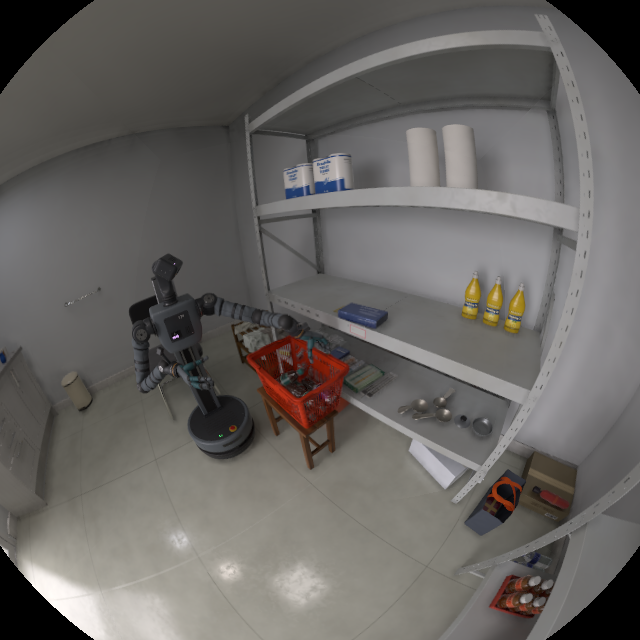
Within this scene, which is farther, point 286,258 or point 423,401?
point 286,258

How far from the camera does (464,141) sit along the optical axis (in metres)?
0.483

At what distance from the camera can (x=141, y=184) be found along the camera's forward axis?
1.642m

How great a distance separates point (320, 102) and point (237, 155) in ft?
5.849

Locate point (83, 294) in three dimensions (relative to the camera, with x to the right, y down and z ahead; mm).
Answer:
(-2398, -259, 1522)

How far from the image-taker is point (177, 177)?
6.185 feet

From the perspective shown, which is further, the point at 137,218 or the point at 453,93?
the point at 137,218

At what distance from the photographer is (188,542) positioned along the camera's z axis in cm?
71.4

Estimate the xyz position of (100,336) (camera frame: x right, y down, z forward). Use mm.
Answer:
(-2351, 177, 1749)

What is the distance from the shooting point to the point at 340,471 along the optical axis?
1.184 m

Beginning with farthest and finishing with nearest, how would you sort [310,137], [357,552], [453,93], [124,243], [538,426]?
[124,243]
[310,137]
[538,426]
[357,552]
[453,93]

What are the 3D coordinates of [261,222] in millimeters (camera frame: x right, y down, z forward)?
(-348, -580, 1294)

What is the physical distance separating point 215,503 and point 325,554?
67.6 cm

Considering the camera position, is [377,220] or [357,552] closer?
[357,552]

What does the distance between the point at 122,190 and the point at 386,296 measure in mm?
2635

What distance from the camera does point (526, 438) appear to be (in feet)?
3.073

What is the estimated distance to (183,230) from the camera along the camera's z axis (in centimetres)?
215.2

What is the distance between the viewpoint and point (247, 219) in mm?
2385

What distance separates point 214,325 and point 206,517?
224.6 centimetres

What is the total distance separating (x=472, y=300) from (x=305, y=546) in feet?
4.655

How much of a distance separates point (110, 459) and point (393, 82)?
2.865m

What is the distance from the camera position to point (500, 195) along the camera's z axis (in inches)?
16.37

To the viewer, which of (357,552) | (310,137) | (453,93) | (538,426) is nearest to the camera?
(453,93)
